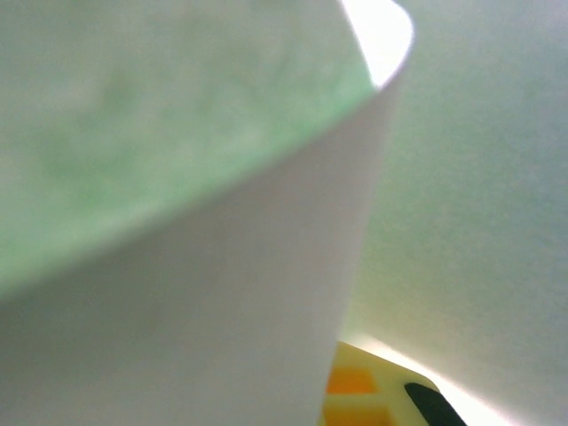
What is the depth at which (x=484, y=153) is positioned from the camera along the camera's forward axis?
214 mm

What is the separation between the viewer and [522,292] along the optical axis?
0.616 feet

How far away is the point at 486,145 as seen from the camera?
0.21m

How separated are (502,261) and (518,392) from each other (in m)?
0.07

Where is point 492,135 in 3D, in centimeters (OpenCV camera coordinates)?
(12.6, -5.0, 21.0)

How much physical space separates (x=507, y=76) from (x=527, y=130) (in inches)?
1.47

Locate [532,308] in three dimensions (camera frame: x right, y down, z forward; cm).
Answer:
(13.1, 4.9, 18.2)

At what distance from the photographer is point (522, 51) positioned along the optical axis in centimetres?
19.9

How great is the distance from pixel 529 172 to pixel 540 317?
7.8 centimetres

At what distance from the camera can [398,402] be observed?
58 mm

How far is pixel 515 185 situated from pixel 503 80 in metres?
0.07

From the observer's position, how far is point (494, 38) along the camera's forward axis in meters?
0.21

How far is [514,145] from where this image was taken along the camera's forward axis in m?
0.20

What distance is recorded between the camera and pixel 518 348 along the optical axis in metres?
0.19

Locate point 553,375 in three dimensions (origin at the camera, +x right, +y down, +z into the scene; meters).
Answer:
(0.134, 0.080, 0.172)

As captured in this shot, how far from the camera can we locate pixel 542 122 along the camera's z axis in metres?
0.19
